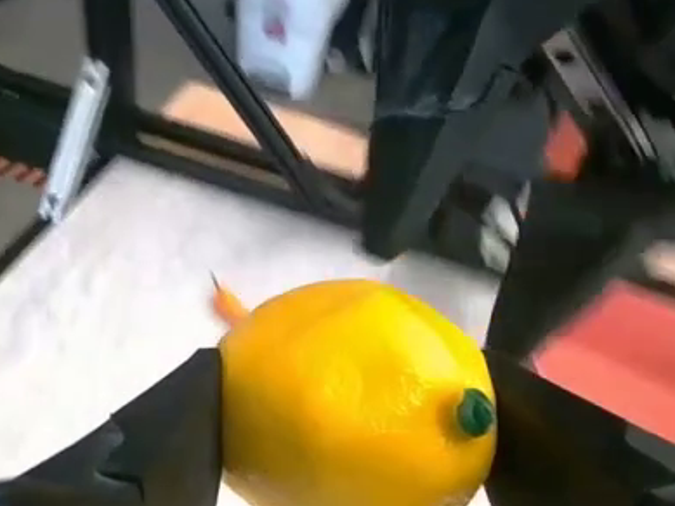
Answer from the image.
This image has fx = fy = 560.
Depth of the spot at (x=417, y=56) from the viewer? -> 5.3 in
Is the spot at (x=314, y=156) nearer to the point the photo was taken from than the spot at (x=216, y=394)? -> no
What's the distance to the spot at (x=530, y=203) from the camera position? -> 7.7 in
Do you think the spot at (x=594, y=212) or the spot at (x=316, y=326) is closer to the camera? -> the spot at (x=316, y=326)
